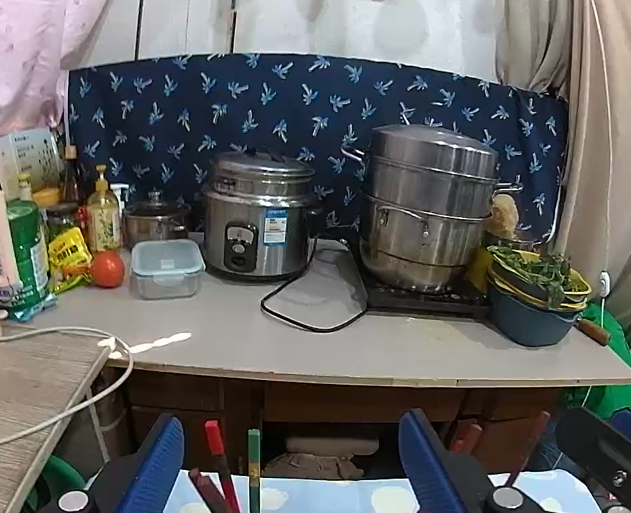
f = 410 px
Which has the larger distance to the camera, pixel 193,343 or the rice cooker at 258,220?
The rice cooker at 258,220
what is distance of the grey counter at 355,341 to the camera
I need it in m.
Approx. 0.712 meters
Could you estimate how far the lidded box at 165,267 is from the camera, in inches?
Approx. 30.3 inches
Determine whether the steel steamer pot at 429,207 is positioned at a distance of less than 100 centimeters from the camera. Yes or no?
Yes
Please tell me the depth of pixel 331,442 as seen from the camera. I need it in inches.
Approx. 41.7 inches
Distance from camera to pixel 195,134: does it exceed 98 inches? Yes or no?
No
